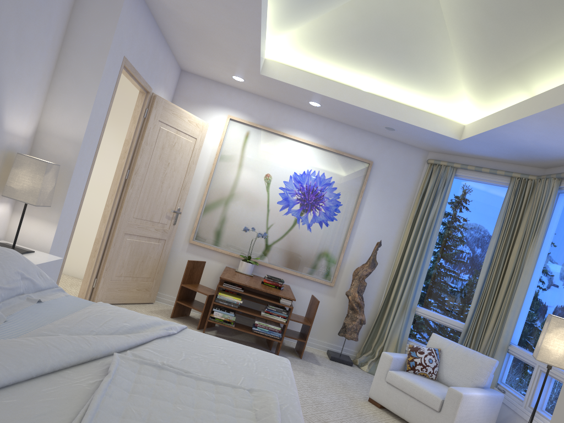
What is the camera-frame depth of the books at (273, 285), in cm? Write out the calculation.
Edges: (261, 282), (283, 288)
Actual span parallel to the image plane ≈ 23.4 cm
Span in pixels = √((283 − 261)² + (288 − 282)²) = 23 px
Focal length ≈ 490 px
Distance from the camera = focal length × actual span ÷ span in pixels = 490 × 23.4 ÷ 23 = 498.5 cm
